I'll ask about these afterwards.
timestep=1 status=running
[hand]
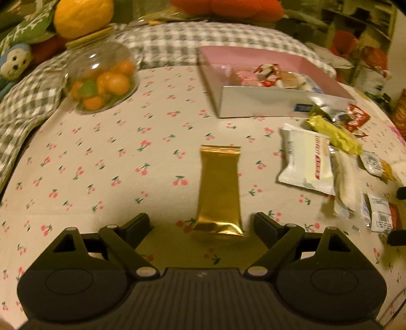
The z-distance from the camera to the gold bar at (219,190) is 16.3 cm.
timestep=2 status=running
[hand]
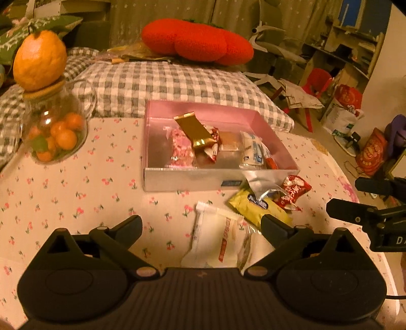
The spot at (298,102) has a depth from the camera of 110.4 cm.
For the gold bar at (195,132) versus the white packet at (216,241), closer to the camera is the white packet.
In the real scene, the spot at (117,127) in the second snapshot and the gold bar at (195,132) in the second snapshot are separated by 15.9 cm, point to point.
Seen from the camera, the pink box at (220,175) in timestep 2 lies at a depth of 25.4 cm.
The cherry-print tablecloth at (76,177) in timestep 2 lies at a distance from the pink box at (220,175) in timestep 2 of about 21.9 cm.
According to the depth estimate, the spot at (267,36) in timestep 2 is 140.3 cm from the camera.
